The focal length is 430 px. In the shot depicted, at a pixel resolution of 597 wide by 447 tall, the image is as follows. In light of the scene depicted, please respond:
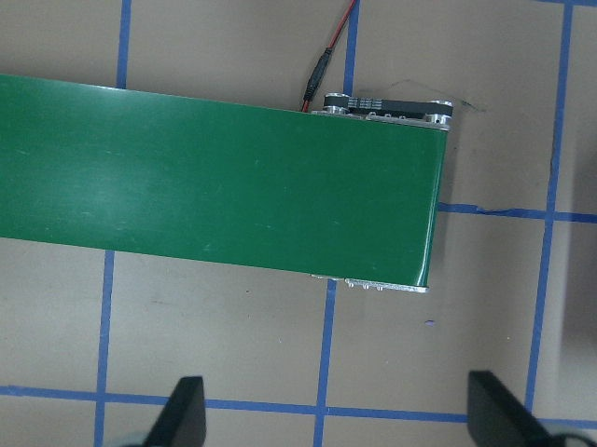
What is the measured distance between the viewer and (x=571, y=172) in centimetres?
48.1

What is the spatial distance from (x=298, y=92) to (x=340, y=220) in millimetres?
155

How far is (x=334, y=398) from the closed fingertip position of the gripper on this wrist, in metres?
0.356

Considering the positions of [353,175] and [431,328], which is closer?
[353,175]

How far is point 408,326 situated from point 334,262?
5.52 inches

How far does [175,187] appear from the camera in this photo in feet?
1.321

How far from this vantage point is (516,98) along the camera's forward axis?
47.5 cm

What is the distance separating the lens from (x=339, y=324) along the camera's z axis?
0.481 meters

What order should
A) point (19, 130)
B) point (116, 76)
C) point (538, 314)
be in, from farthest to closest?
point (538, 314), point (116, 76), point (19, 130)

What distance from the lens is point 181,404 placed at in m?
0.123

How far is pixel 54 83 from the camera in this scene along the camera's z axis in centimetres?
39.3

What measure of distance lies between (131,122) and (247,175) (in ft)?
0.386

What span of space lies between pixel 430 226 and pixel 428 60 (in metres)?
0.191

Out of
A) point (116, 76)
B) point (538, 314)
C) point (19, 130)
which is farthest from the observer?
point (538, 314)

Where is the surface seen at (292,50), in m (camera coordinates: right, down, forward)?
(-0.013, -0.183, 0.464)

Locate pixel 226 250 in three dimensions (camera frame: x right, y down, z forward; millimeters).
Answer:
(-73, 29, 407)

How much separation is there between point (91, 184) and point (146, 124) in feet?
0.250

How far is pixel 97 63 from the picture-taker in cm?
45.7

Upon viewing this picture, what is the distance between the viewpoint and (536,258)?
0.485 metres

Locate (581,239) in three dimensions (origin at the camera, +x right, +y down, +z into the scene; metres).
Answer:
(0.314, 0.022, 0.486)

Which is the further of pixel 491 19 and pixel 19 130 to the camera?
pixel 491 19

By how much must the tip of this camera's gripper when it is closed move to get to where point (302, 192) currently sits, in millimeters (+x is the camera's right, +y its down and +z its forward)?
(-12, -87, 247)

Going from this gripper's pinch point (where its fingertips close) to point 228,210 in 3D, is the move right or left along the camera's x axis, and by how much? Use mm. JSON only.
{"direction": "left", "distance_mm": 82}

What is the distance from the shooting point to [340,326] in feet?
1.580

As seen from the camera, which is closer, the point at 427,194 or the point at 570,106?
the point at 427,194

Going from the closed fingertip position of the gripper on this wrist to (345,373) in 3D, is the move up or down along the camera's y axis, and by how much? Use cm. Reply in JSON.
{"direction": "down", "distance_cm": 11.3}

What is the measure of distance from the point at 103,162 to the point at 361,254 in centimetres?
25.6
